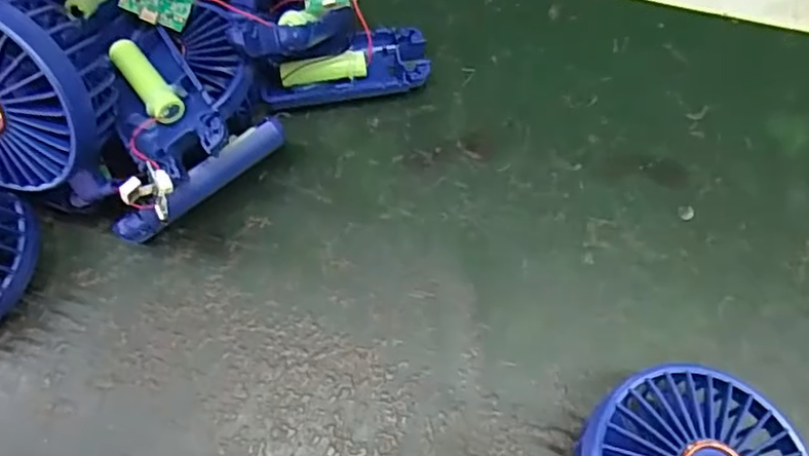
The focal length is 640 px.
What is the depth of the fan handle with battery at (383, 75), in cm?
36.8
